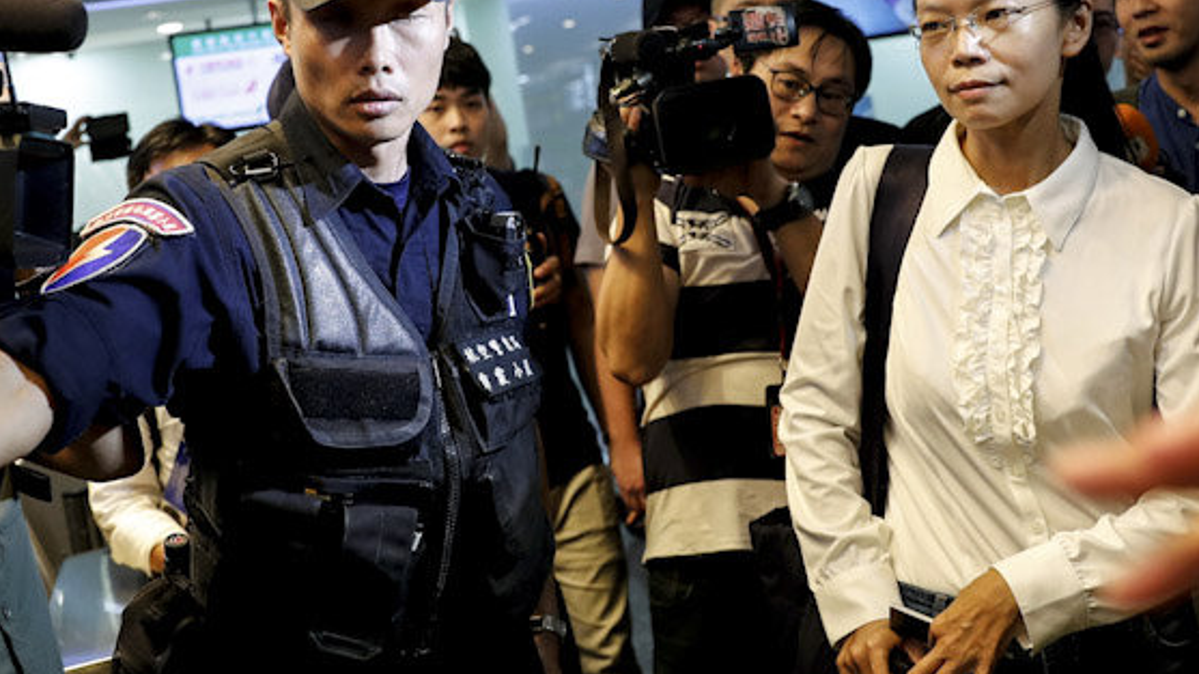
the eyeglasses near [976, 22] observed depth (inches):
68.0
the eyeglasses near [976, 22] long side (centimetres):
15.0
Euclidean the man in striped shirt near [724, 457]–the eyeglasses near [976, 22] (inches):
29.6
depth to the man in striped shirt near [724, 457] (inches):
87.9
